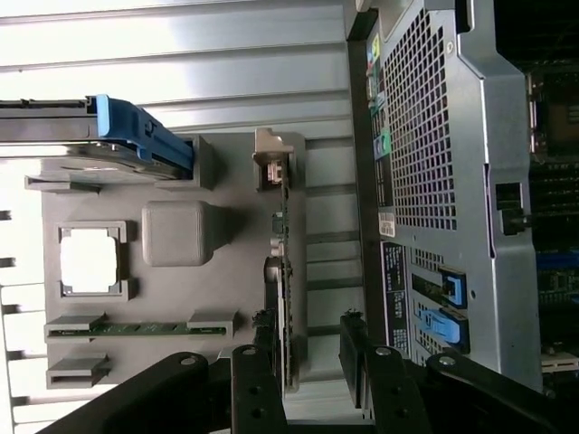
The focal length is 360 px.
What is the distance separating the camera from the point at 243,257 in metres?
0.296

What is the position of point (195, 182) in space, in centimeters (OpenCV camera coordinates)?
(-6.6, -2.8, 25.4)

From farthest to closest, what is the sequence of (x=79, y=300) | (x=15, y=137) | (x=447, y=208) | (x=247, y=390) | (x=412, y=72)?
(x=79, y=300)
(x=412, y=72)
(x=447, y=208)
(x=15, y=137)
(x=247, y=390)

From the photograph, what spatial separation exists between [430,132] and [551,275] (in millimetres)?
198

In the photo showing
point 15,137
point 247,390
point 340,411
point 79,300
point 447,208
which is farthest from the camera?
point 340,411

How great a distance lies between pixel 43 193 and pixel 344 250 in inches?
9.99

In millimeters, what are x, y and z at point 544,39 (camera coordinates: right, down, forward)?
(202, -144, 278)

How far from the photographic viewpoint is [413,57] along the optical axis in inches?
7.56

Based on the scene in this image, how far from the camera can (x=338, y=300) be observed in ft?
0.995

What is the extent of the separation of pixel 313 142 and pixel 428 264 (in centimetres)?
13.4

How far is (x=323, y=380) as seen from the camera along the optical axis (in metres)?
0.305

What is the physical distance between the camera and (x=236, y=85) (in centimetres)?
29.8

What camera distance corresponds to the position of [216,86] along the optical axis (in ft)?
0.977

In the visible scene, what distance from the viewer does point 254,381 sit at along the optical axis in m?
0.086

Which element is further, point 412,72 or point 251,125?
point 251,125

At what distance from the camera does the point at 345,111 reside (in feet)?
0.980

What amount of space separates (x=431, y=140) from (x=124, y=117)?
14.4 centimetres

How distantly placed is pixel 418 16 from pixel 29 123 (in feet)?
0.617

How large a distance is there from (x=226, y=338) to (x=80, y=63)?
259 mm

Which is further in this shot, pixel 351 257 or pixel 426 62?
pixel 351 257

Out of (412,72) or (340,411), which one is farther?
(340,411)

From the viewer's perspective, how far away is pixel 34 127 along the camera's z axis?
0.471 ft

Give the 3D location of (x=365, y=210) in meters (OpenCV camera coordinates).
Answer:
(0.062, -0.009, 0.286)
